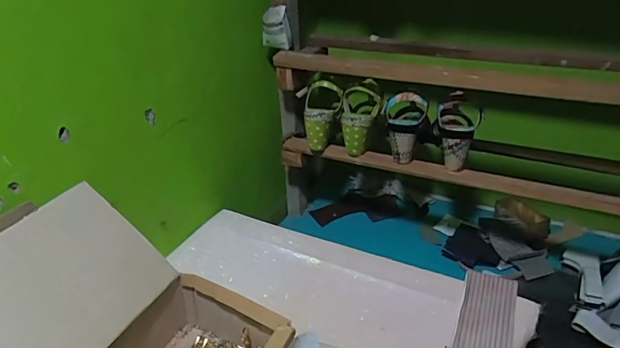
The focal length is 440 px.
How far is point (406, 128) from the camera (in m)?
0.821
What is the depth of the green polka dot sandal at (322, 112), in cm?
91.3
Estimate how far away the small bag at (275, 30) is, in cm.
91.3
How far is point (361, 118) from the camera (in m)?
0.855
